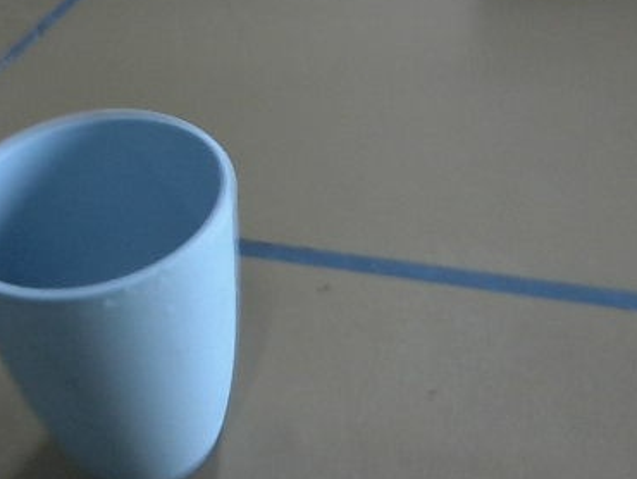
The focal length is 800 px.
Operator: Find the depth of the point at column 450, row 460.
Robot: ~27.2 cm
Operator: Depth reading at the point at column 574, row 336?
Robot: ~31.0 cm
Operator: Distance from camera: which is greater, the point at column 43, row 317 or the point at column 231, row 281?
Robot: the point at column 231, row 281
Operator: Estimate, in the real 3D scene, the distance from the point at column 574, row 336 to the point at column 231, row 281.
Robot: ~14.6 cm
